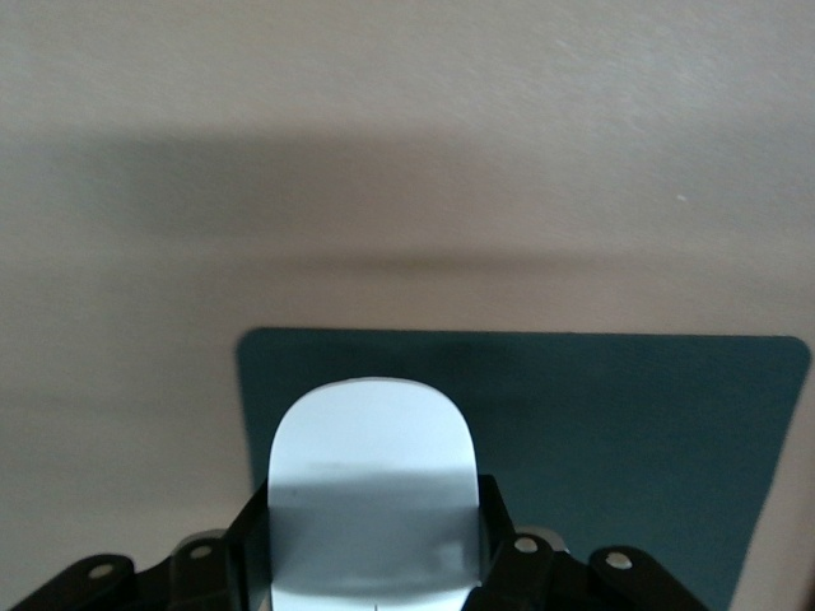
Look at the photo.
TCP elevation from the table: 32 mm
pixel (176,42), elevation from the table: 0 mm
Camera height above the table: 164 mm
